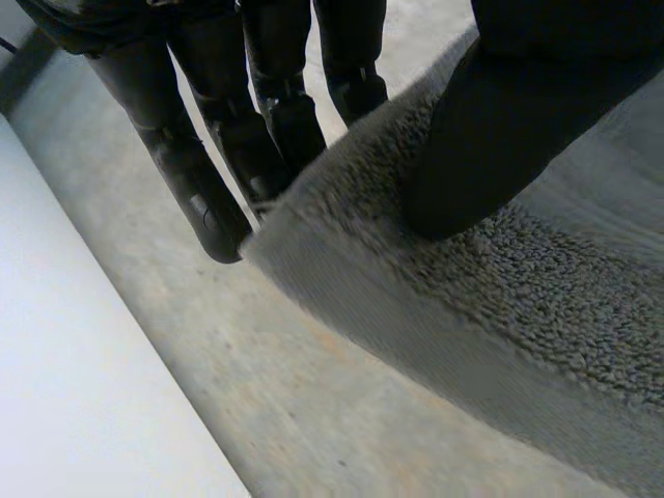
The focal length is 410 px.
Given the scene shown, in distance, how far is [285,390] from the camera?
57.5 centimetres

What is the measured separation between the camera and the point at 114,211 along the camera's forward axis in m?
0.843

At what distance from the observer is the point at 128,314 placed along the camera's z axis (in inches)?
28.35

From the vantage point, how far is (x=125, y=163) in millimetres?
875

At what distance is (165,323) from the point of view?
2.294ft

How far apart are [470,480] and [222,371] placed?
1.225 feet

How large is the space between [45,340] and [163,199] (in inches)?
13.78

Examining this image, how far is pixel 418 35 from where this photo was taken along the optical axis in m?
0.664

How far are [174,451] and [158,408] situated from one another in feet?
0.232

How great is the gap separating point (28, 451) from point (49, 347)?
0.159 metres

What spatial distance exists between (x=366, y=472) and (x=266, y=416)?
0.526ft

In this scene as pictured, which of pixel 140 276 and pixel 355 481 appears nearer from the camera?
pixel 355 481

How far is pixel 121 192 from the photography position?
0.852 metres

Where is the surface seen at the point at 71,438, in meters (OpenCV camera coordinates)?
(-0.286, 0.203, 0.441)

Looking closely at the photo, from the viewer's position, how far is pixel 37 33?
1.078 m

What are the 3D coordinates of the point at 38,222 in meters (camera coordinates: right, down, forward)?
(-0.560, -0.057, 0.768)

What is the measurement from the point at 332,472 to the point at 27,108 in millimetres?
1245

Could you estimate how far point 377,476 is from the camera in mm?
494

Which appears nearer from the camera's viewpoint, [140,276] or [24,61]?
[140,276]

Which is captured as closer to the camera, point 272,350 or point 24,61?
point 272,350

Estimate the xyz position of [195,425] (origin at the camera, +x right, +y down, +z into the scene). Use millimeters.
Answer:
(-201, 254, 592)

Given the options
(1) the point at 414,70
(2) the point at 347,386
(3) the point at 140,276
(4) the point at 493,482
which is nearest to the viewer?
(4) the point at 493,482

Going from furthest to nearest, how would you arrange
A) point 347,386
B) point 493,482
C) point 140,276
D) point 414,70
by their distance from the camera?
1. point 140,276
2. point 414,70
3. point 347,386
4. point 493,482
